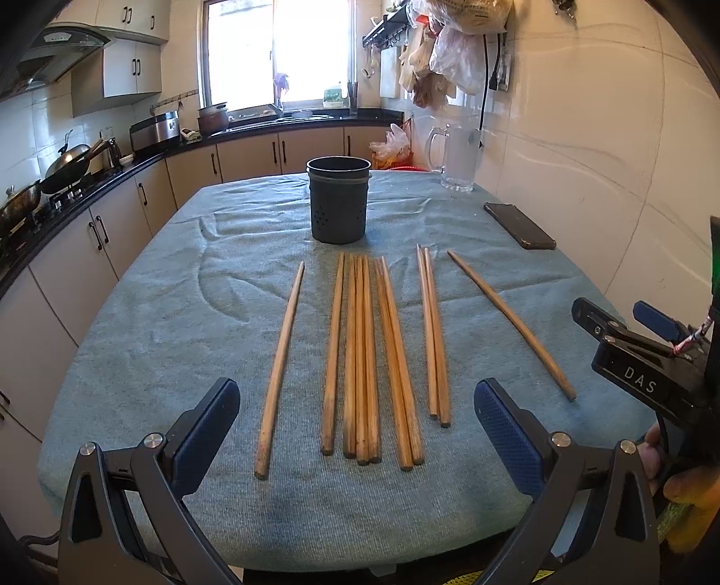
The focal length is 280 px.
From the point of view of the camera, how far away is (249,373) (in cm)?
20.3

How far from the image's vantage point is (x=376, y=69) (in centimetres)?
138.8

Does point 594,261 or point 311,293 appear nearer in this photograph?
point 311,293

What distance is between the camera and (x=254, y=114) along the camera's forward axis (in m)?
1.630

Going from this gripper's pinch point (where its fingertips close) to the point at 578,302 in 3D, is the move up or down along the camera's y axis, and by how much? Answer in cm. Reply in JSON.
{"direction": "up", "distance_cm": 3.3}

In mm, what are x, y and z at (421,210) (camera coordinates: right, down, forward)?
(111, -155, 455)

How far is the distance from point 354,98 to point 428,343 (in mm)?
1975

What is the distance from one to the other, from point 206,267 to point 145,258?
0.471ft

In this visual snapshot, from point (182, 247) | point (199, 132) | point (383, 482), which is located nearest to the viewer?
point (383, 482)

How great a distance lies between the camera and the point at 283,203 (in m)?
0.472

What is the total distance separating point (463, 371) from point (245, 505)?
18.6cm

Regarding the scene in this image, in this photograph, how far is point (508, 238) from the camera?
397mm

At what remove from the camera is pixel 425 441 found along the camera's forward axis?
0.160 meters

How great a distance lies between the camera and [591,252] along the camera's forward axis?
402mm

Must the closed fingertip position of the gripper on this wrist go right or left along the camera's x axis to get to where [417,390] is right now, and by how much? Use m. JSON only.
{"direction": "right", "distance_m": 0.044}

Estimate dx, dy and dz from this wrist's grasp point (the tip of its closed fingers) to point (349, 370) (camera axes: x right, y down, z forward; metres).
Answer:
(-0.006, 0.018, 0.071)

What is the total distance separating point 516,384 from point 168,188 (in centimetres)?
184.0

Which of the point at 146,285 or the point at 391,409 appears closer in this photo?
the point at 391,409

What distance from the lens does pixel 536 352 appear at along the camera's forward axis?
0.217m

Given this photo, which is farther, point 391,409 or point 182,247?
point 182,247

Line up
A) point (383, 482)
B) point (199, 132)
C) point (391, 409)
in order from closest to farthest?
point (383, 482) → point (391, 409) → point (199, 132)

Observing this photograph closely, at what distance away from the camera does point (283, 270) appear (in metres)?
0.311

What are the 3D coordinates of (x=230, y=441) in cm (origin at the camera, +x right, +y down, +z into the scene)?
(-8.6, 9.5, 15.4)

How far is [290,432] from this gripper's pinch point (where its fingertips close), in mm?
77

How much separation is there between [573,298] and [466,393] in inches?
8.99

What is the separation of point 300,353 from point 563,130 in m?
0.660

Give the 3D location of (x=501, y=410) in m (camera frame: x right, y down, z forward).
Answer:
(0.051, 0.039, 0.084)
